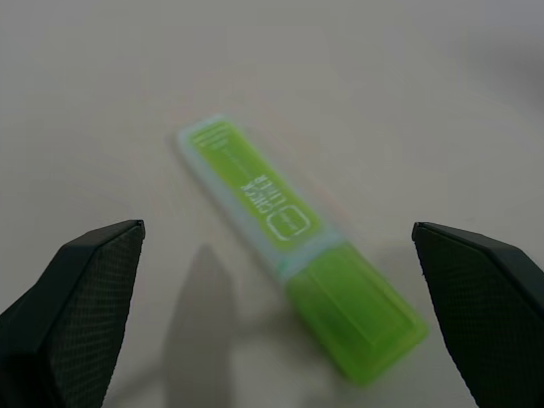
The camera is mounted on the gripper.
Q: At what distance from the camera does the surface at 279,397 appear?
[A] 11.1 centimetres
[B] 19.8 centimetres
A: A
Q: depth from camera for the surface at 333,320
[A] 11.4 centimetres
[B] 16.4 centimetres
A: A
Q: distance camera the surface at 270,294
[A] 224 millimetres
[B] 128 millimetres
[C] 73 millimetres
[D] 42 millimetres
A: B
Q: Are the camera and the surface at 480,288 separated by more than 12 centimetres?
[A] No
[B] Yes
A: A
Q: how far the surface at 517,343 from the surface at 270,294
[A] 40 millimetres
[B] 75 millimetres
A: B
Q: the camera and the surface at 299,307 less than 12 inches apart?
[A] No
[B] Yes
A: B
